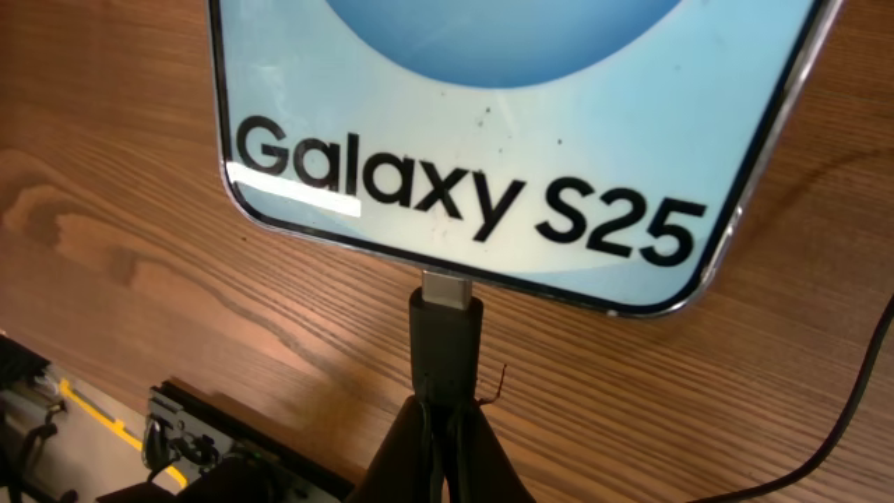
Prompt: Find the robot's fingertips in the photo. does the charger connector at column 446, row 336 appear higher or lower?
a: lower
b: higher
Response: b

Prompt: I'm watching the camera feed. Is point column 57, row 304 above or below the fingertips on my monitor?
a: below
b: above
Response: b

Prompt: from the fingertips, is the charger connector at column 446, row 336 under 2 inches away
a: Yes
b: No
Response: a

